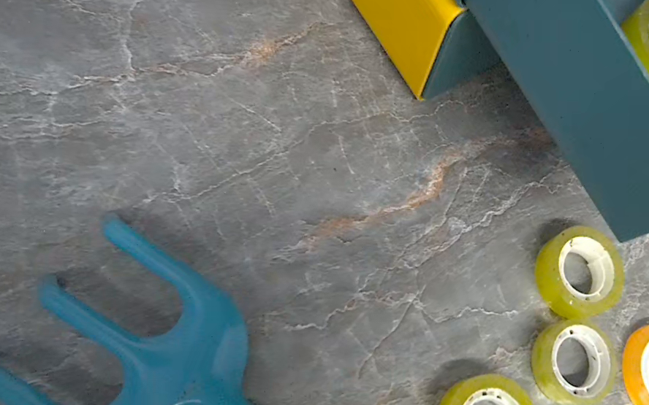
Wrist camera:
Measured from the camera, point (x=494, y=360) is 243 mm away.
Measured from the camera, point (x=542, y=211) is 273 mm away.
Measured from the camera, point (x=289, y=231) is 261 mm away.
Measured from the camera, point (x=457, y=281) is 256 mm away.
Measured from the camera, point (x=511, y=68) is 202 mm away.
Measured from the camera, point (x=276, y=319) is 247 mm away.
